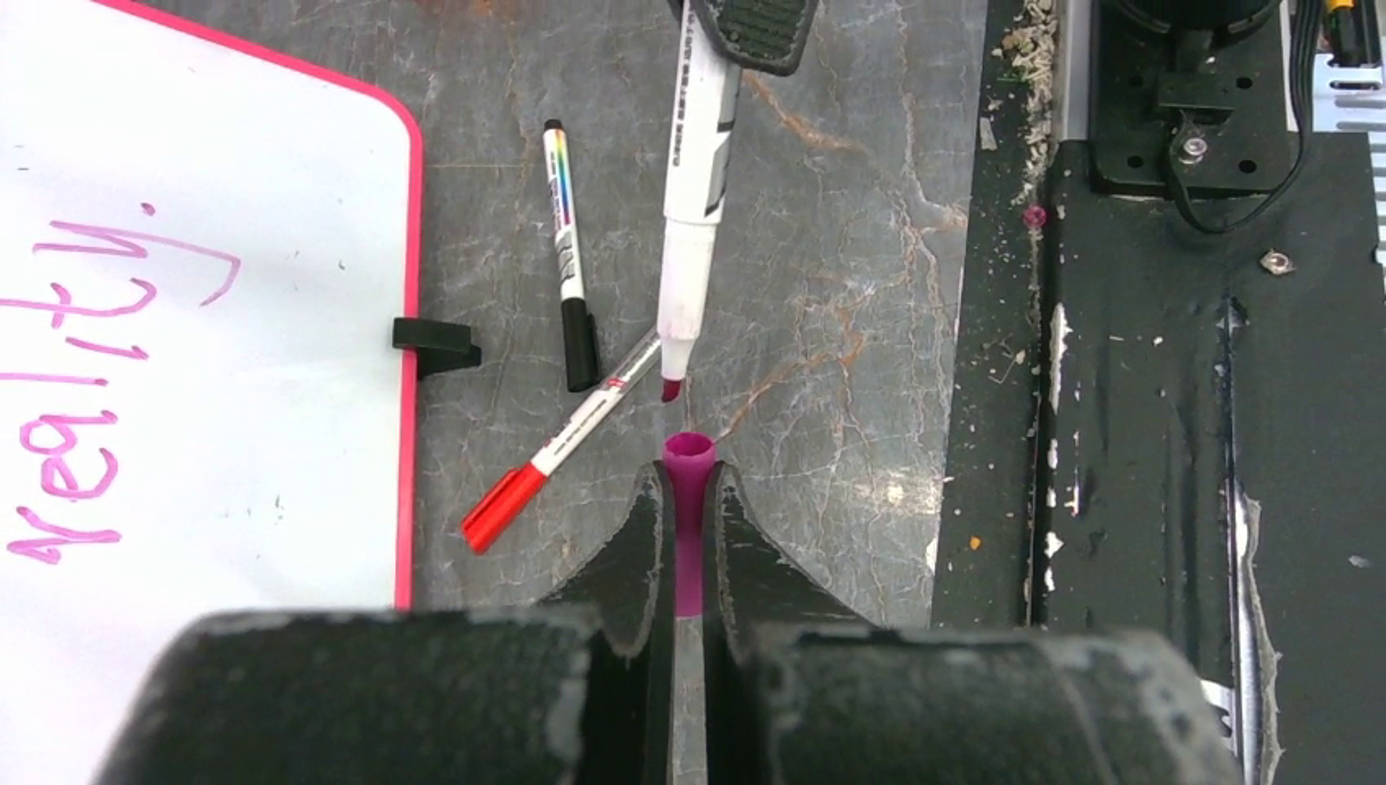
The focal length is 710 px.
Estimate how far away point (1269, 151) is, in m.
0.278
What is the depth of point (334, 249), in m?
0.294
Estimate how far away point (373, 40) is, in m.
0.396
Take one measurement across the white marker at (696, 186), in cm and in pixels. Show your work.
Real span ≈ 6.1 cm
Edge pixels: (675, 395), (711, 46)
Apparent span = √((711 - 675)² + (395 - 46)²) = 351 px
